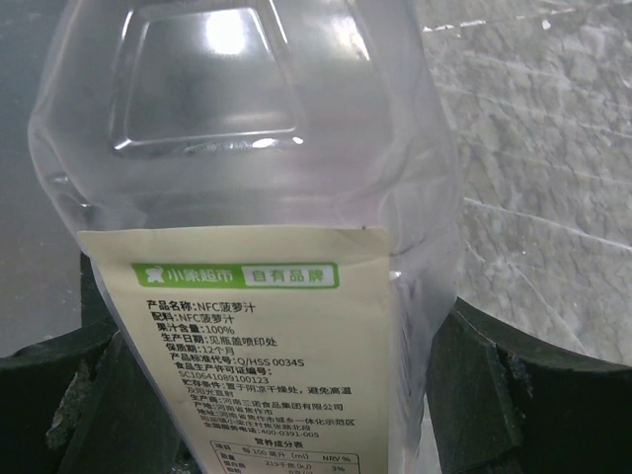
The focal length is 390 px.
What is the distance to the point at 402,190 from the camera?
305mm

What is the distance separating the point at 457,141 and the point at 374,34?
4.28 inches

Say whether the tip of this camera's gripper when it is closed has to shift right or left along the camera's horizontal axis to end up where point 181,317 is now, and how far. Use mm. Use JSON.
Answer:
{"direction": "left", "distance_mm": 20}

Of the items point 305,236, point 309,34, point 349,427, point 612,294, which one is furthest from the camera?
point 309,34

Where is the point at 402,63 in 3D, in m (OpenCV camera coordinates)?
(0.061, -0.132, 0.298)

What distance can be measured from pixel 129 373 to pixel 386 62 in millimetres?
286

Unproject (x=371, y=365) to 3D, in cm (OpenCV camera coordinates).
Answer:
(0.9, 2.4, 7.2)

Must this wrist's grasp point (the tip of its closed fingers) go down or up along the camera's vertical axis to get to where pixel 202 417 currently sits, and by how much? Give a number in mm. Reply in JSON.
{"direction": "down", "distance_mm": 22}

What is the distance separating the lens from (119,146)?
30.8 centimetres

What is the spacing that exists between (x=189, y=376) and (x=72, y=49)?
35.4 cm

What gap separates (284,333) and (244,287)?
0.012 metres

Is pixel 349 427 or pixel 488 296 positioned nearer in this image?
pixel 349 427

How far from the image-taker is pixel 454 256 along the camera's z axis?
0.286m

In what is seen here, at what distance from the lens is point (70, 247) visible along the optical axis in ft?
1.032

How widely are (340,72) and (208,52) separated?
0.363 feet

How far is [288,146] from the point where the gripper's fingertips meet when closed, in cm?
19.6

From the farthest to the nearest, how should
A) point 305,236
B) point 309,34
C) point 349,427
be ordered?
1. point 309,34
2. point 349,427
3. point 305,236

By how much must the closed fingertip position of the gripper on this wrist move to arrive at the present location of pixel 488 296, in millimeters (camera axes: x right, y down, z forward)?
(120, 25, 120)

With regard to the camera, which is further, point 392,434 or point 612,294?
point 612,294

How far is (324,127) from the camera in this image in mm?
318

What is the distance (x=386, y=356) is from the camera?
0.071 metres

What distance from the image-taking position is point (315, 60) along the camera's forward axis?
0.311 metres

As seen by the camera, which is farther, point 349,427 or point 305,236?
point 349,427

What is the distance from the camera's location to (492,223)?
0.897 feet

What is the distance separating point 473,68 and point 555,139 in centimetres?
7.8

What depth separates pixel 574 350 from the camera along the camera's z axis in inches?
10.20

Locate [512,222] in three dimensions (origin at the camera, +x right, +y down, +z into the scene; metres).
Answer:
(0.133, -0.009, 0.271)
